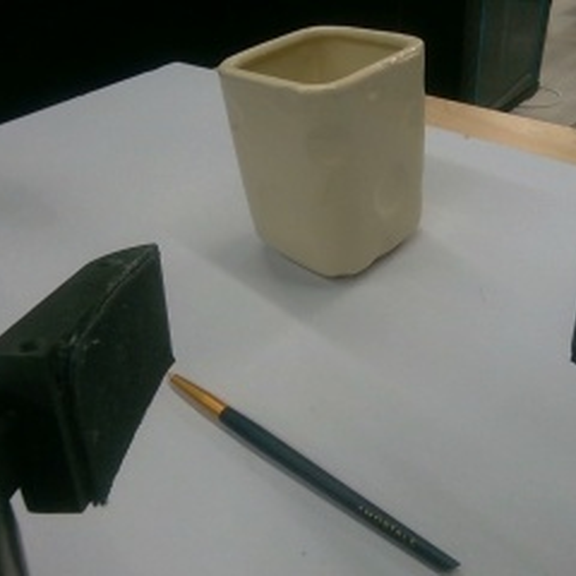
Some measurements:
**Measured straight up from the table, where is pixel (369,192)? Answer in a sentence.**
Its height is 2.1 inches.

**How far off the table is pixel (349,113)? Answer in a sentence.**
It's 3.7 inches up.

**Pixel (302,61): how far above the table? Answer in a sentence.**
Its height is 3.7 inches.

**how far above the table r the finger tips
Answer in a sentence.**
I'd estimate 4.1 inches.

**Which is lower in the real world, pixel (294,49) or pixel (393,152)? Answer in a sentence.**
It's pixel (393,152).

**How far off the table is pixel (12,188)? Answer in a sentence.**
It's 0.0 inches up.

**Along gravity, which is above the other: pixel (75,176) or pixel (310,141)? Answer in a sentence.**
It's pixel (310,141).

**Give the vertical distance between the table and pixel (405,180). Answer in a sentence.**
It's 1.8 inches up.

